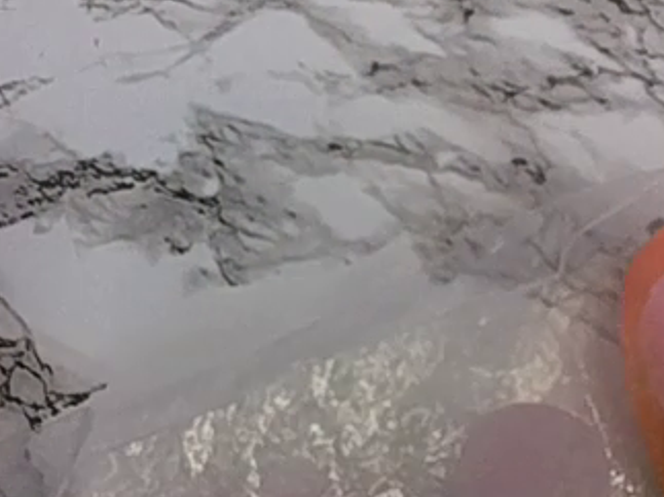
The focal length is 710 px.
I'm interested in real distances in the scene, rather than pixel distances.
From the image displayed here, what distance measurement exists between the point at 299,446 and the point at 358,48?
94mm

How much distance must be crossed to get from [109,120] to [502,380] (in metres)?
0.12

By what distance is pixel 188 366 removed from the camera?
0.15 metres

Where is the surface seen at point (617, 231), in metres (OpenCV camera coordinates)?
(0.060, -0.004, 0.141)

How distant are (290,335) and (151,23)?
97 millimetres

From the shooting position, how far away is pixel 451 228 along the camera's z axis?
0.490 feet

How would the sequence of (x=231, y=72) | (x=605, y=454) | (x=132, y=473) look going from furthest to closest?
(x=231, y=72) > (x=132, y=473) > (x=605, y=454)

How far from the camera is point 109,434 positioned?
6.03 inches

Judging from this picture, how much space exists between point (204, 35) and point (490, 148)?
8.0 centimetres

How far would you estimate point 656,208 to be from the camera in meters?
0.14

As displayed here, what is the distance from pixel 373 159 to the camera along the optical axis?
0.16 meters

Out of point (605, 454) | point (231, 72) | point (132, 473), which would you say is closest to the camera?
point (605, 454)

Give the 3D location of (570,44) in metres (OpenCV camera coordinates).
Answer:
(0.055, -0.049, 0.156)

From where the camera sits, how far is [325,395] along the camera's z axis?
14.5cm

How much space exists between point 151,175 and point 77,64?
0.154 feet

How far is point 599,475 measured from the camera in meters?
0.13

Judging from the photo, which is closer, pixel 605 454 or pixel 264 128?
pixel 605 454

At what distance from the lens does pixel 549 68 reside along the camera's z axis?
0.509 feet

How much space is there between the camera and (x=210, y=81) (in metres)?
0.17

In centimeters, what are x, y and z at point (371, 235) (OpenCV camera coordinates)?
(0.8, -0.3, 15.3)

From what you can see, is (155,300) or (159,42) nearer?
(155,300)

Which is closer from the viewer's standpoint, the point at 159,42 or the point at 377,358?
the point at 377,358
